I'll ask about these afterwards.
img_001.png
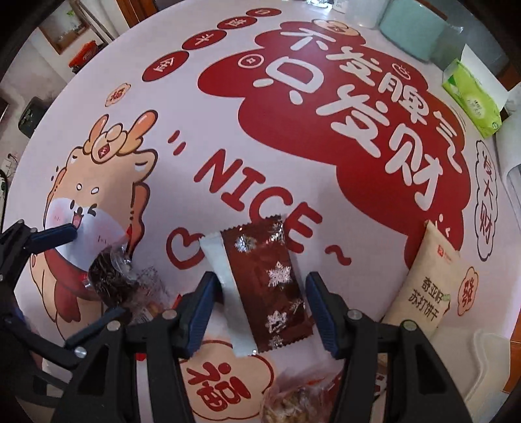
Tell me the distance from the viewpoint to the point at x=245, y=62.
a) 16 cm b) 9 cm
a) 16 cm
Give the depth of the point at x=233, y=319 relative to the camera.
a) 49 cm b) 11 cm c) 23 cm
b) 11 cm
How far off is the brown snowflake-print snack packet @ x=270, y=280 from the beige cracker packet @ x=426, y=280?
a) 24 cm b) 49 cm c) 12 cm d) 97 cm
c) 12 cm
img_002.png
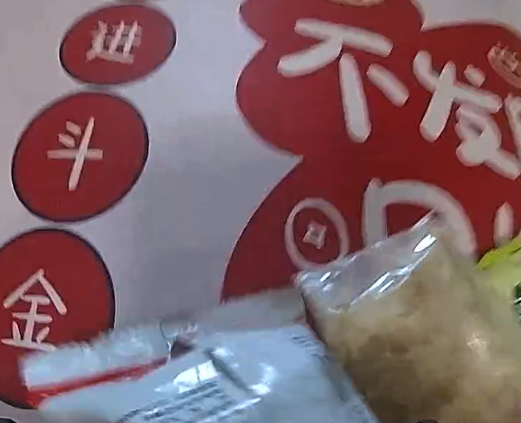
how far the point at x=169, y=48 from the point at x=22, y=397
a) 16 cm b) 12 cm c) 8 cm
a) 16 cm
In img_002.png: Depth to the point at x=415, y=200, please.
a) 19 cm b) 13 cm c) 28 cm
a) 19 cm
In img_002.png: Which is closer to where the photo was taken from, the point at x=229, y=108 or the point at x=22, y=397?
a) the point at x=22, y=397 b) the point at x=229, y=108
a) the point at x=22, y=397
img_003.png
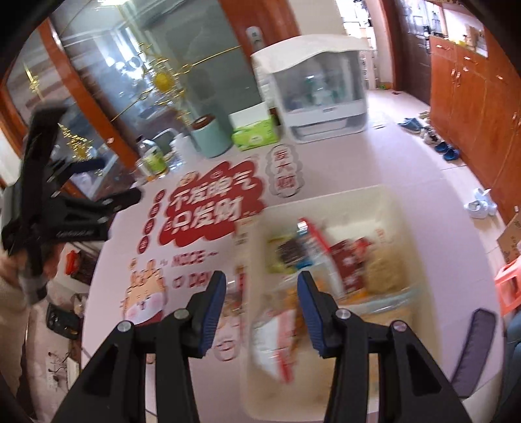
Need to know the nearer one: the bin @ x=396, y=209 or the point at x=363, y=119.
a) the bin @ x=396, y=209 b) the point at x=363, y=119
a) the bin @ x=396, y=209
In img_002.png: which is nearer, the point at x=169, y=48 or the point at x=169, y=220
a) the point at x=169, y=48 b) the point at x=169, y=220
b) the point at x=169, y=220
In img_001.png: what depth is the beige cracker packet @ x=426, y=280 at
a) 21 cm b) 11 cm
b) 11 cm
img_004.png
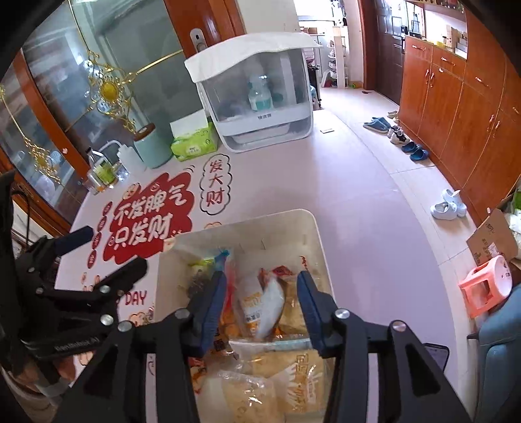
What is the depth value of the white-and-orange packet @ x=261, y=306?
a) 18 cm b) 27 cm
b) 27 cm
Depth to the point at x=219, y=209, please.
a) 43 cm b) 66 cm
a) 43 cm
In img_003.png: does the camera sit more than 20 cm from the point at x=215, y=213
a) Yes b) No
a) Yes
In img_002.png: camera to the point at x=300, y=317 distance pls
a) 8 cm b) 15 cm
b) 15 cm
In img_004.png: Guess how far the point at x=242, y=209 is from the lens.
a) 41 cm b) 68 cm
a) 41 cm
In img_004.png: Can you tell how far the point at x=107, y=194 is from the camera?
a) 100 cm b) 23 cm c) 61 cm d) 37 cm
c) 61 cm
